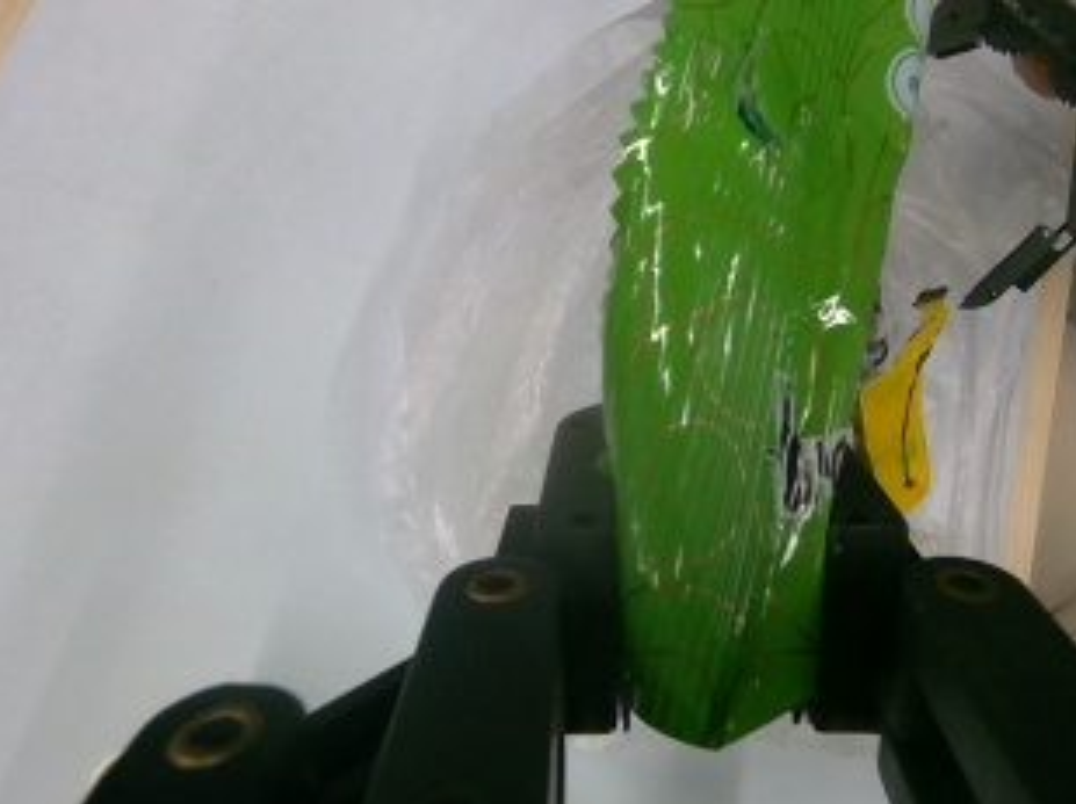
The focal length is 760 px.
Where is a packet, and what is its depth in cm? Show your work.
Location: (739, 367)
Opposite edges: (602, 337), (859, 382)
Span in pixels = sqrt((859 - 602)**2 + (382 - 337)**2) = 261 px
Real span ~ 2.8 cm
Distance from the camera = focal length * real span / span in pixels = 760 * 2.8 / 261 = 8.2 cm
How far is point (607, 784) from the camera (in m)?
0.31
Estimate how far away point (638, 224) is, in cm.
8.2
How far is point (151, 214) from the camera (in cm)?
33.0
